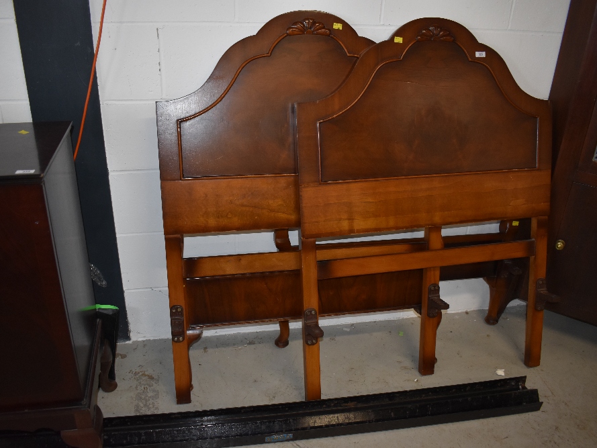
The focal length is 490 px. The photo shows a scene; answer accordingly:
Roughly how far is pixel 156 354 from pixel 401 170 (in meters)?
1.16

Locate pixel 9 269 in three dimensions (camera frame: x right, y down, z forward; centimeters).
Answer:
(-66, 10, 110)

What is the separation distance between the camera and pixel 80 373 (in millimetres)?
1269

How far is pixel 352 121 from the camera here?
1.49m

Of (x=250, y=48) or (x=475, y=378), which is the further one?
(x=475, y=378)

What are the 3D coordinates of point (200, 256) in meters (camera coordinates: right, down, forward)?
(-0.38, 0.12, 1.88)

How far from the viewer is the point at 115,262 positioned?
1827 mm

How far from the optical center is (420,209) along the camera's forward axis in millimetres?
1587

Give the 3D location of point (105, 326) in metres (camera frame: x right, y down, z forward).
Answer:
(-0.66, 0.35, 1.67)

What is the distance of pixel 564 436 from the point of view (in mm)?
1547

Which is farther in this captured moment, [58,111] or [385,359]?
[385,359]

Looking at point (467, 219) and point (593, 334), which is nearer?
point (467, 219)

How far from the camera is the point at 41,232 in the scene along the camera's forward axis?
1095 mm

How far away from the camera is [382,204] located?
154cm

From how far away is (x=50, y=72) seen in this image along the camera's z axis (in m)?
1.55

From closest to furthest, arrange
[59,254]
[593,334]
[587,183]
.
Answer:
[59,254] → [587,183] → [593,334]

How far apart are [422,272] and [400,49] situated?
756 millimetres

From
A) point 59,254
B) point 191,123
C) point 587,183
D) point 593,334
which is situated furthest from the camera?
point 593,334

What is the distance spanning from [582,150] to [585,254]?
1.24 feet

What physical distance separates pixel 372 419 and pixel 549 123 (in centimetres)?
113

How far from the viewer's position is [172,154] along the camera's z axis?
147 cm

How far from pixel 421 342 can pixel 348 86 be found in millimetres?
929

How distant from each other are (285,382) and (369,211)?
699mm
